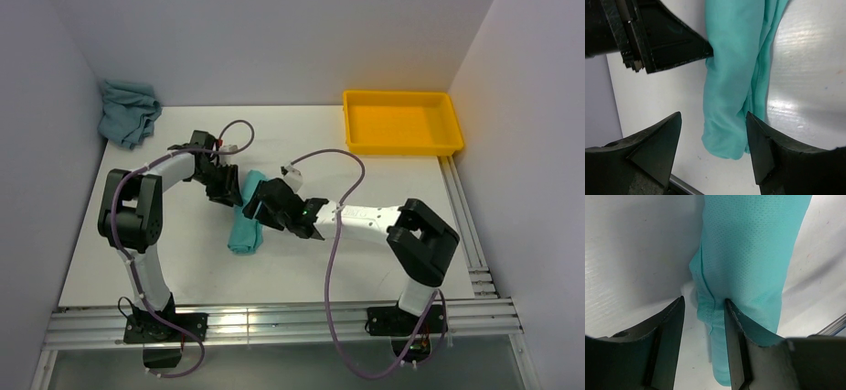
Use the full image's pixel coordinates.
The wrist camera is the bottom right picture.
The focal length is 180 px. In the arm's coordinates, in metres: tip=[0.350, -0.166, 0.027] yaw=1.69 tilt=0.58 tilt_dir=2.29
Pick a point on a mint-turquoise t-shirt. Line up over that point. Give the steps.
Mint-turquoise t-shirt: at (753, 238)
Where the gripper would land: (701, 299)
Offset right in the image ≈ 0.025 m
Offset up in the image ≈ 0.057 m
Image right, in the arm's axes = (cos(yaw), sin(yaw)) = (cos(1.69), sin(1.69)) = (-0.119, 0.993)
Image up, in the arm's axes = (-sin(yaw), cos(yaw)) = (-0.993, -0.119)
Move = offset right · image right + offset up · image up = 0.025 · (-0.119, 0.993) + 0.057 · (-0.993, -0.119) = (-0.060, 0.018) m
Target = tip + move = (0.350, -0.166) + (-0.060, 0.018) = (0.290, -0.148) m
Distance to move = √((-0.060)² + 0.018²) = 0.063 m
Lined up before moving (within 0.02 m)? 0.063 ≥ 0.02, so no
